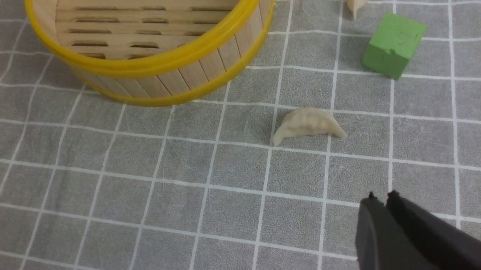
The green cube at x=400, y=32 — depth? -> 10.8in.
Is the green cube at x=400, y=32's width under 2in? -> Yes.
